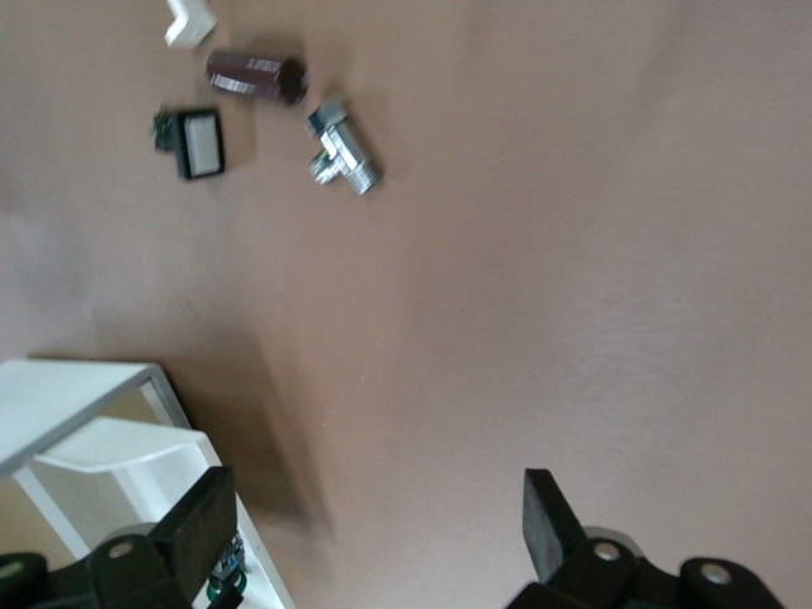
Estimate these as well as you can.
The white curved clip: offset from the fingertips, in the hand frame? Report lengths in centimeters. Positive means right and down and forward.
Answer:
[-13, -24, +18]
